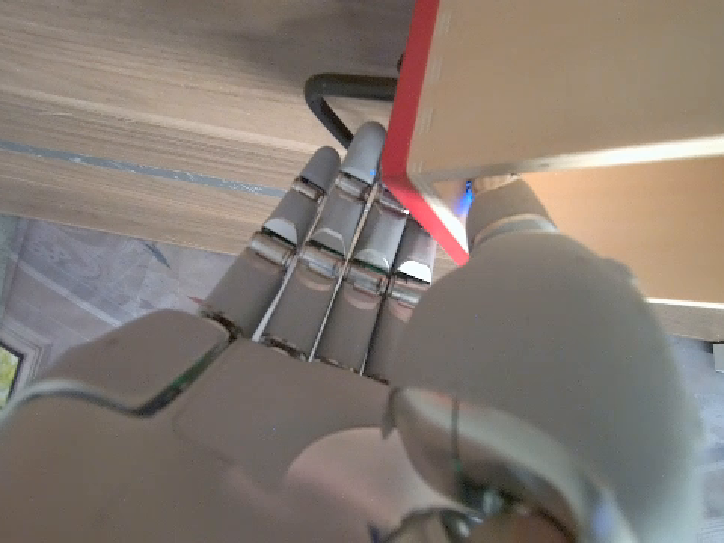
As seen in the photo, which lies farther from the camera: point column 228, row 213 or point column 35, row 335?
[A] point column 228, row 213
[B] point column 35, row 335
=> B
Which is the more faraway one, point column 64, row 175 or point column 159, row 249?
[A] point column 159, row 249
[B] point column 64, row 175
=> A
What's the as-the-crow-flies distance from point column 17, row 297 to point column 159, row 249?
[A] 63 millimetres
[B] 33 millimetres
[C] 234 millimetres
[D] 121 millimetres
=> C
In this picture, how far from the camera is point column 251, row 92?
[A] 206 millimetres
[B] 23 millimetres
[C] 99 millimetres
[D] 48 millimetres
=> A
